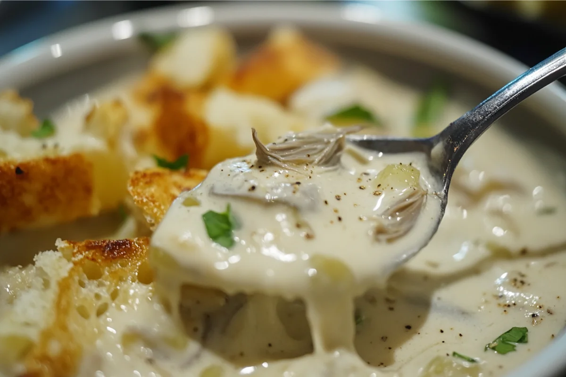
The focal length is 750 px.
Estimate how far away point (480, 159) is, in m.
0.193
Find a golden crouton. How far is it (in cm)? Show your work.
Pixel: (282, 66)
Edges: (228, 83), (330, 53)
Size in the image = sqrt((330 - 228)^2 + (83 - 53)^2) = 106 px
Physical size ≈ 3.1 cm
Depth = focal length * physical size / size in the image = 750 * 3.1 / 106 = 21.9 cm
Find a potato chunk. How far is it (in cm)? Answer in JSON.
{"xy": [398, 177], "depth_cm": 15.1}
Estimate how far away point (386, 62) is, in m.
0.224
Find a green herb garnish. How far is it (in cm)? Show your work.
Pixel: (430, 109)
Edges: (418, 136), (443, 80)
Size in the image = sqrt((443 - 418)^2 + (136 - 80)^2) = 61 px
Physical size ≈ 1.7 cm
Depth = focal length * physical size / size in the image = 750 * 1.7 / 61 = 20.9 cm
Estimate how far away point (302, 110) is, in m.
0.211
